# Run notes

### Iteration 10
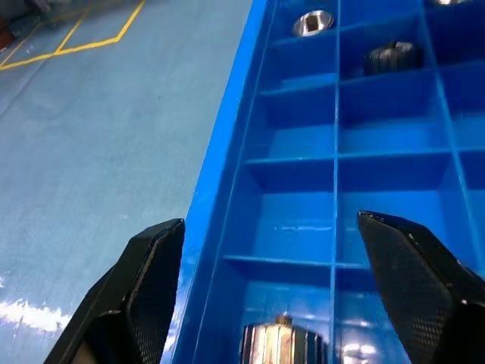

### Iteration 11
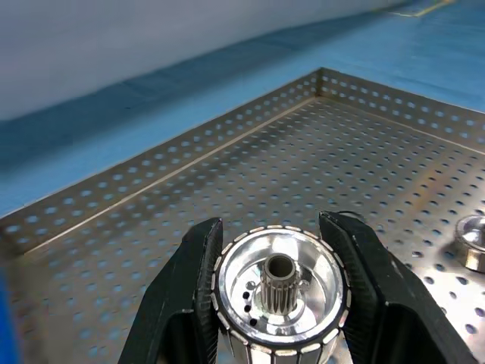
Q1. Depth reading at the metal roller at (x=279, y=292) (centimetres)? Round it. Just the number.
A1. 7

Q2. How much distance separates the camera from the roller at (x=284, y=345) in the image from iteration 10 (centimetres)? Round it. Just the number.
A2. 11

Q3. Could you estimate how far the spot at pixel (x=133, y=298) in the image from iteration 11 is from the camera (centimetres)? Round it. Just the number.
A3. 21

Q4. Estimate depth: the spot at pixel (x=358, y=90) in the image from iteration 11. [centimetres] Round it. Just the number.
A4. 38

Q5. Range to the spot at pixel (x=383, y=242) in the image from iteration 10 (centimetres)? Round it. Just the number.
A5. 9

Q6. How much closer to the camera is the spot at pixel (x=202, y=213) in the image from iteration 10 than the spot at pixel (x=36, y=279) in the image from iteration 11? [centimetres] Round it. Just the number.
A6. 8

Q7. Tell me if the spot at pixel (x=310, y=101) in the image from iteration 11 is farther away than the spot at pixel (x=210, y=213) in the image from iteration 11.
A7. yes

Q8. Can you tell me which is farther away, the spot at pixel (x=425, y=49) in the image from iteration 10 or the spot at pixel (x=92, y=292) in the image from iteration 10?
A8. spot at pixel (x=425, y=49) in the image from iteration 10

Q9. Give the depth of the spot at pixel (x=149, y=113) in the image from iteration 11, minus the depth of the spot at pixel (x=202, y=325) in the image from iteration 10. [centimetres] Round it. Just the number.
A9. 30

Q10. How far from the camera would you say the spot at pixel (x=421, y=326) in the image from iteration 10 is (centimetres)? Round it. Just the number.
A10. 7

